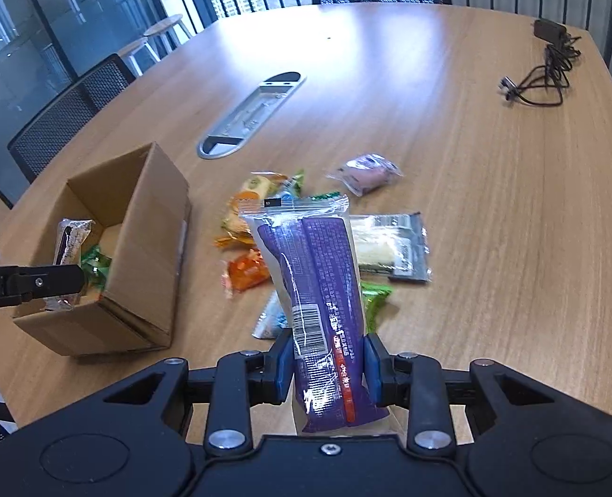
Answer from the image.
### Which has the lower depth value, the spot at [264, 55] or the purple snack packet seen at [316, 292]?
The purple snack packet seen at [316, 292]

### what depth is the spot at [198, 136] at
21.0 inches

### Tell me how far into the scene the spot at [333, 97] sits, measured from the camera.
19.8 inches

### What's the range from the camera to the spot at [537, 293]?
9.8 inches

